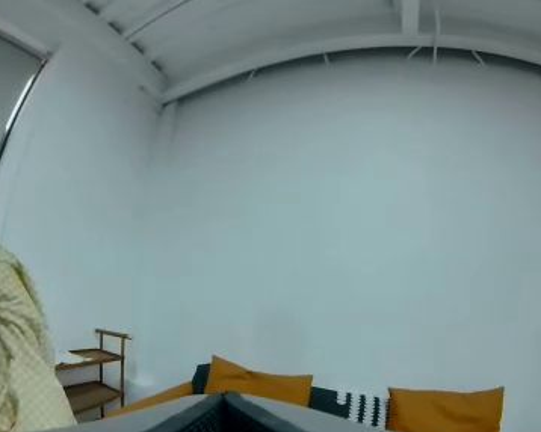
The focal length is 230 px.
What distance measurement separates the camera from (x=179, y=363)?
3.600ft

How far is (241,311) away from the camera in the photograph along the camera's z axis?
1.126 m

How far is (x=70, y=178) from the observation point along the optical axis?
1.035 meters

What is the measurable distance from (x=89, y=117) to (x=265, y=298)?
61.37 inches

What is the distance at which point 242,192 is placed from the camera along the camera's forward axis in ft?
4.543

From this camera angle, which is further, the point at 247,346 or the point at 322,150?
the point at 322,150

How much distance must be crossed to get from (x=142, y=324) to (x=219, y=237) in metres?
0.805

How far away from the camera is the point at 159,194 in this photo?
1.560 meters

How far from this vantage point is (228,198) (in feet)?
4.581

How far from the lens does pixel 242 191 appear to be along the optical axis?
1.389m

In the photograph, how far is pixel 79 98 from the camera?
112.3 cm

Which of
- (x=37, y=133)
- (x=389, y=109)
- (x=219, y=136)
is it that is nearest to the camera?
(x=37, y=133)

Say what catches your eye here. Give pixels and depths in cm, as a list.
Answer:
- sofa (349,410): 75.3 cm

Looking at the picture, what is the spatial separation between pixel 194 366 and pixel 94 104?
1800 mm

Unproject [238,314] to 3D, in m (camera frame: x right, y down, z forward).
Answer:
(-0.164, 0.523, 1.124)

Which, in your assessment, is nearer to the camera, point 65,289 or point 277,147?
point 65,289

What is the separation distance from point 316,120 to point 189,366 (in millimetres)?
1669

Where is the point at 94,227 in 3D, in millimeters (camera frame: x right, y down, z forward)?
(-1049, 16, 1142)
